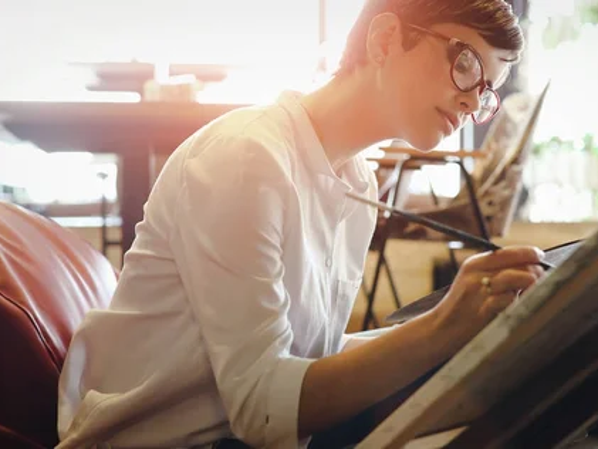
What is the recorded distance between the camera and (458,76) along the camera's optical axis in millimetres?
902

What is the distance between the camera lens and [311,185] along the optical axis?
3.07 ft

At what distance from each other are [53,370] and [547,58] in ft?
11.9

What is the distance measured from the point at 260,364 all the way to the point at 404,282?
3.12 meters

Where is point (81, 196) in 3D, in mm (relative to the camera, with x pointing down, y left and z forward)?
(-154, 1202, 4161)

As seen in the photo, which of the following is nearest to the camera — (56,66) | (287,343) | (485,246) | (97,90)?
(485,246)

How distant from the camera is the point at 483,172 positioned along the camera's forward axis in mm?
2997

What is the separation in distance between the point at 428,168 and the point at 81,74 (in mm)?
1669

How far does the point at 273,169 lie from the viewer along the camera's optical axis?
0.82 meters

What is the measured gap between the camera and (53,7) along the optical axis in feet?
13.8

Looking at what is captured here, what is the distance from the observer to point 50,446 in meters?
0.93

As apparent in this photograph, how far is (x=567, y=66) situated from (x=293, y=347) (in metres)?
3.45

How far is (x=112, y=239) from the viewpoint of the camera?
3.90 meters

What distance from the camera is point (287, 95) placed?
3.26 feet

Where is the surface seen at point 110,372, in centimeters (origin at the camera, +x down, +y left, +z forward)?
(18, 23, 90)

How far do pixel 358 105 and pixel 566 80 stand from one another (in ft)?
10.8

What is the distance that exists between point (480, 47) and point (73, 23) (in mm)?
3712

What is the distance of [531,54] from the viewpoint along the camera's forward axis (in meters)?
4.05

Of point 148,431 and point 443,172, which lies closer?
point 148,431

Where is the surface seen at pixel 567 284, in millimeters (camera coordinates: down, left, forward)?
(35, -153, 413)

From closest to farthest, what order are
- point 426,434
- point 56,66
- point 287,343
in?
point 426,434 < point 287,343 < point 56,66

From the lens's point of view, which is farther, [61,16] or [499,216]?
[61,16]
